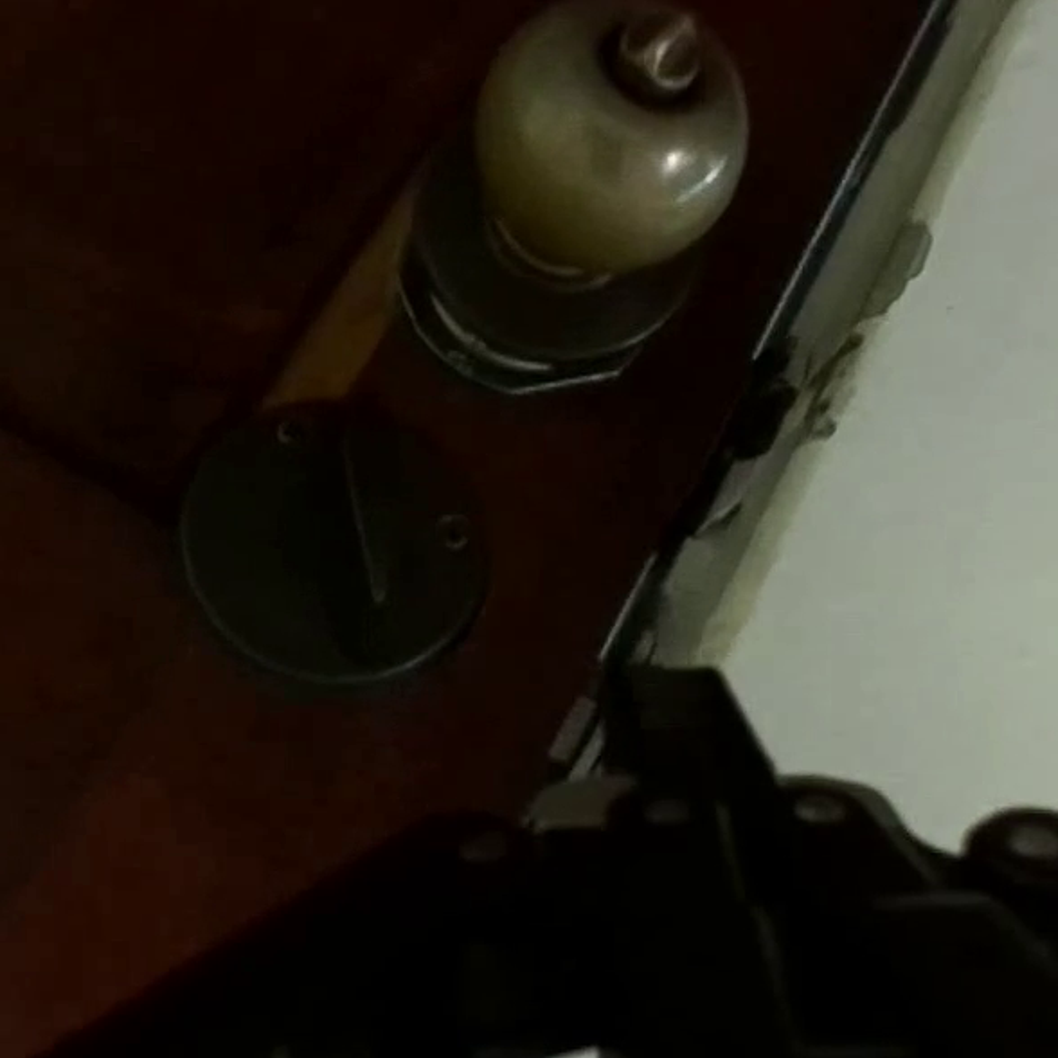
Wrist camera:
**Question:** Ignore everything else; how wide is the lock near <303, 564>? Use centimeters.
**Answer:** 5.7

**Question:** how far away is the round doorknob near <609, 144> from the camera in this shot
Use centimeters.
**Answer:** 24.0

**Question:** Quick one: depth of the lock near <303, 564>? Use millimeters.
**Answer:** 264

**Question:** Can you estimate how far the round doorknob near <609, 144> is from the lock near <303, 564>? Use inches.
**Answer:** 3.9

